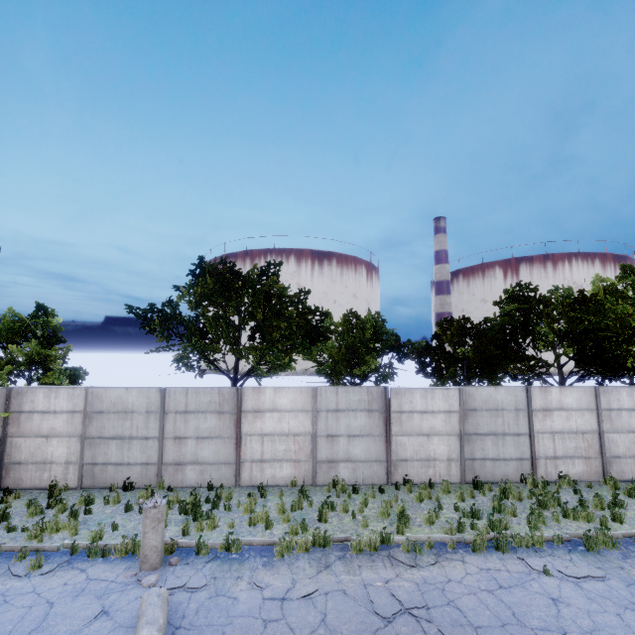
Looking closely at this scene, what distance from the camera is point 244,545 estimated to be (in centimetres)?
838

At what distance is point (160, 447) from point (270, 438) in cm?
413

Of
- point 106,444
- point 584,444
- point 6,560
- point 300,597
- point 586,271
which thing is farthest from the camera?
point 586,271

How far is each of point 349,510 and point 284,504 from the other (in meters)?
2.14

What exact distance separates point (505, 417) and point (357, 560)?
847 centimetres

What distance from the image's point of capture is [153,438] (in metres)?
12.0

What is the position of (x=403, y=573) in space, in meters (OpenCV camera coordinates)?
(1.97, 5.90, 7.30)

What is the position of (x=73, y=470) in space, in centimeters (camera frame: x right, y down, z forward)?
(-909, 572, 1185)

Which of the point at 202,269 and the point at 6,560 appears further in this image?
the point at 202,269

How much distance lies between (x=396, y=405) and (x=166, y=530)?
8.56 m

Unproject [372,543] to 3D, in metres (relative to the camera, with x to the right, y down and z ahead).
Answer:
(1.42, 5.81, 8.17)

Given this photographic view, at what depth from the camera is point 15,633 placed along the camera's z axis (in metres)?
5.71

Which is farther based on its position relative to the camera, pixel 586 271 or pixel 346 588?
pixel 586 271

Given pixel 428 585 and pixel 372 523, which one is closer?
pixel 428 585

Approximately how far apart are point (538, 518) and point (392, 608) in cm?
610

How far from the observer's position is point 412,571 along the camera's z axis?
7.37 m

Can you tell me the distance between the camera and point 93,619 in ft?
19.7

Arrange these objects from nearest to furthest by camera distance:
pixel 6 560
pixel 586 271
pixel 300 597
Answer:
pixel 300 597 < pixel 6 560 < pixel 586 271

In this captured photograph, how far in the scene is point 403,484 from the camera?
12.2 m

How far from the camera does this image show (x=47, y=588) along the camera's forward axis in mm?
6805

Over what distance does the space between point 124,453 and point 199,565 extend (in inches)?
248

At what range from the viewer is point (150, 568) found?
23.8ft

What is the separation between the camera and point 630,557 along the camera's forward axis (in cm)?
794
